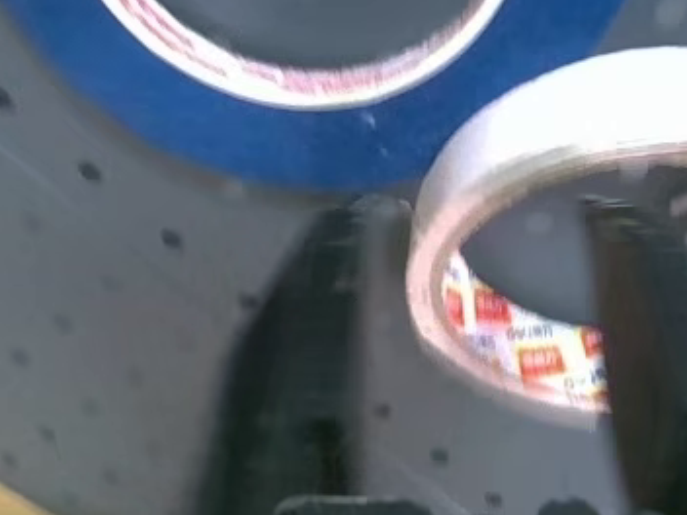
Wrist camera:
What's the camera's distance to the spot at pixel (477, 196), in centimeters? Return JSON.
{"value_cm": 13.9}
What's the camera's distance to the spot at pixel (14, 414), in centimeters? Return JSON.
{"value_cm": 26.0}
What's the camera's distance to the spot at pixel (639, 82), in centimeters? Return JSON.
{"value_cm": 12.5}
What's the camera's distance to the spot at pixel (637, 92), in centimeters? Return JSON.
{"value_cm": 12.5}
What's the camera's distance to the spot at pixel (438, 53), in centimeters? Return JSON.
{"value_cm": 14.3}
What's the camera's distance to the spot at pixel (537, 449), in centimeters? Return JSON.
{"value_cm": 22.5}
